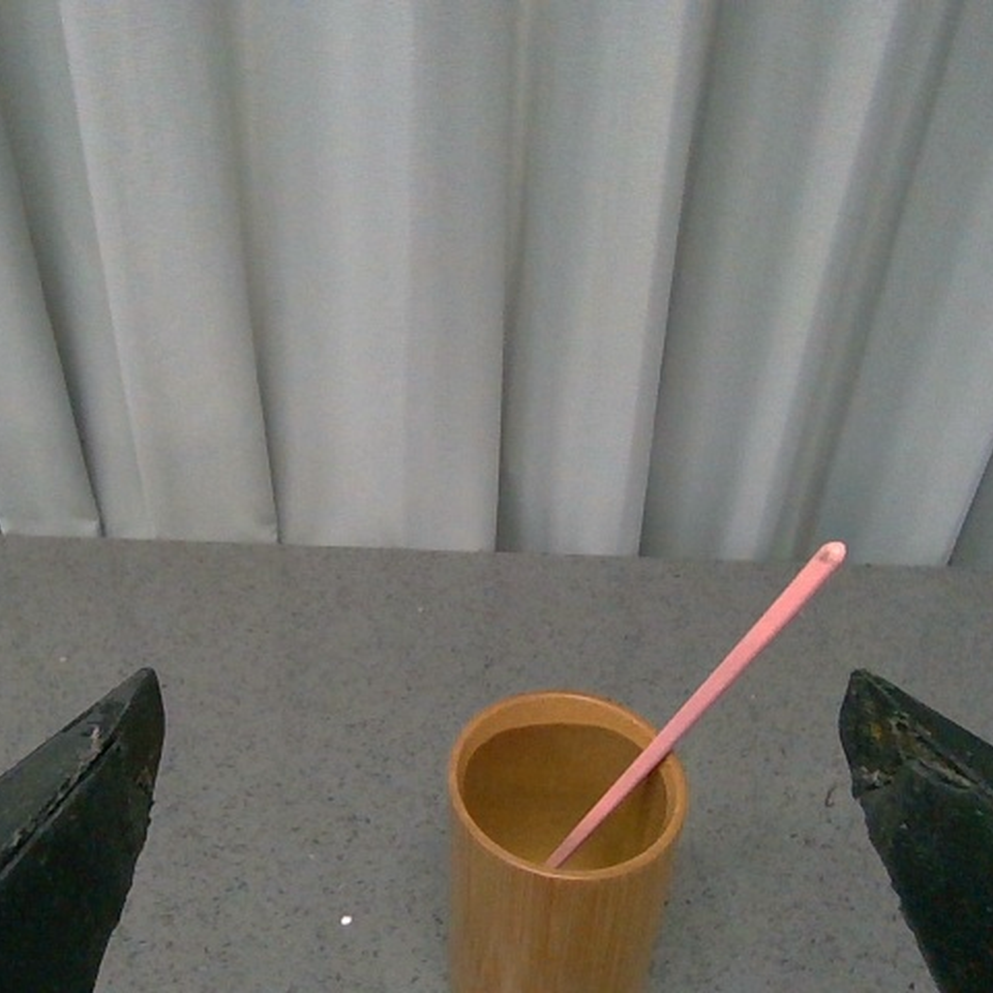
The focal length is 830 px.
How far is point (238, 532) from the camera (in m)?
0.64
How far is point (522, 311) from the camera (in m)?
0.58
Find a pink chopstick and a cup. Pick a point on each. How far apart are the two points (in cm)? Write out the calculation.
Pink chopstick: pixel (828, 557), depth ≈ 25.0 cm
Cup: pixel (534, 929), depth ≈ 27.3 cm
Gap in the image plane ≈ 15.3 cm
Depth gap = 27.3 − 25.0 = 2.3 cm
Distance = √(gap in the image plane² + depth gap²) = √(15.3² + 2.3²) = 15.5 cm
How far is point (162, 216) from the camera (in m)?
0.51
